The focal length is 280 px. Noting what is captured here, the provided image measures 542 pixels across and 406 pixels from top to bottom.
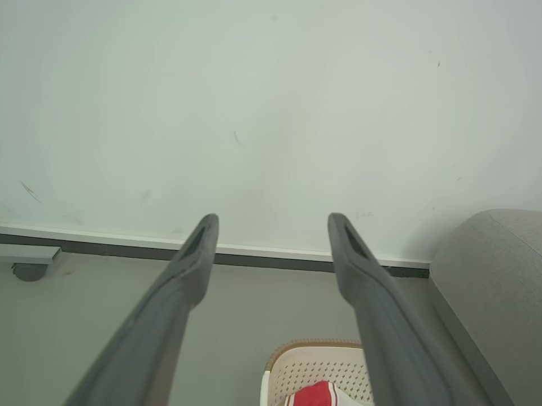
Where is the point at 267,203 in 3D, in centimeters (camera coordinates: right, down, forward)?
(-0.9, 0.3, 69.1)

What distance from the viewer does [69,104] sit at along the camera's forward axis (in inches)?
21.34

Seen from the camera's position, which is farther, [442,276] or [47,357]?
[442,276]

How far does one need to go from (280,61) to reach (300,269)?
0.548 m

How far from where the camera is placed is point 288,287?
2.437 feet

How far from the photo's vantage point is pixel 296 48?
540 mm

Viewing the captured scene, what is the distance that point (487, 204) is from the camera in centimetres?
75.4

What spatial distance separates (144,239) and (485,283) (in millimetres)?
788

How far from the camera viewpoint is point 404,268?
0.833 m

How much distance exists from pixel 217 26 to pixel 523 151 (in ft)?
2.595

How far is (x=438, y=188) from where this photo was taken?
28.27 inches

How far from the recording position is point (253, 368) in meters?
0.537

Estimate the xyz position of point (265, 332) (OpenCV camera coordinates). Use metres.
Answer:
(-0.013, 0.296, 0.610)

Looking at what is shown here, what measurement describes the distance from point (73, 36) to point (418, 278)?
3.412 ft

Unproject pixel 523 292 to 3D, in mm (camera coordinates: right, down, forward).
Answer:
(463, 164, 478)

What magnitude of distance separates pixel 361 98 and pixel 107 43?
50.5cm

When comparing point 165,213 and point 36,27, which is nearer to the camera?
point 36,27

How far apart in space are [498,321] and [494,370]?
94mm

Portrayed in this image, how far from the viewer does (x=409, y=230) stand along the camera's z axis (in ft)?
2.540

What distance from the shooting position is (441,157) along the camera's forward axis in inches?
26.57

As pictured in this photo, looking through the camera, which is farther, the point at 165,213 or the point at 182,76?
the point at 165,213
